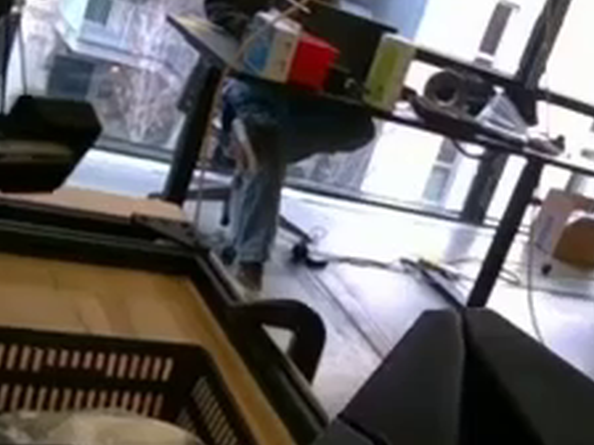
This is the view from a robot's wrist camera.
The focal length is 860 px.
Q: How far into the scene is the point at (465, 239), counting from the camera (cm)? Digits only.
A: 435
Q: the point at (285, 409) vs the point at (539, 324), which is further away
A: point at (539, 324)
Q: how far is the point at (118, 25) from the point at (566, 186) in real life
Report lengths in cm. Digits only.
A: 260
Q: Give me the direct distance from the point at (285, 409) to the point at (348, 247). Report lengths in cm. Digits only.
A: 316
Q: Distance of the point at (465, 239) relative to the point at (560, 51) (cm)? Digits only.
A: 119
Q: distance camera the point at (118, 25)
Report lengths in cm. Digits only.
A: 363
